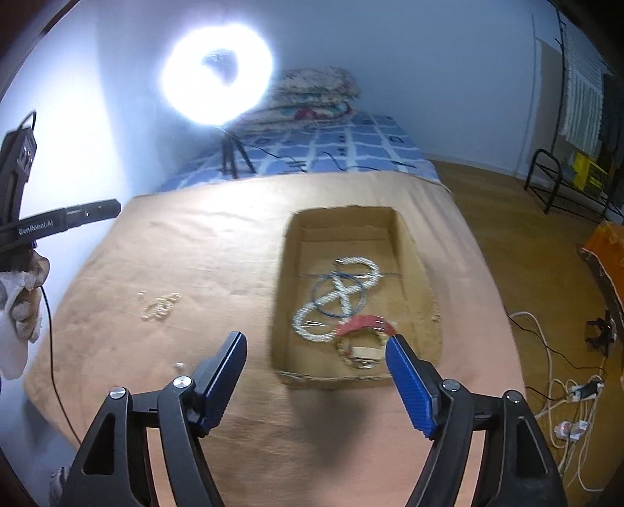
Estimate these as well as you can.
Find which of point x=404, y=231 and point x=463, y=143 lies farther from the camera.
Answer: point x=463, y=143
Depth-wise, point x=283, y=224 or point x=500, y=151: which comes first?
Answer: point x=283, y=224
Are the camera and point x=393, y=271 separated by more than 0.2 meters? Reply YES or NO.
Answer: YES
depth from camera for point x=389, y=289
Give it in m. Roughly is fine.
Answer: 0.33
Need depth of point x=385, y=293 from the camera. Give it in m. Roughly is fine.
Answer: 0.33
how far point x=385, y=293 from point x=463, y=143
Give it in m. Roughly is fine.
Answer: 1.74
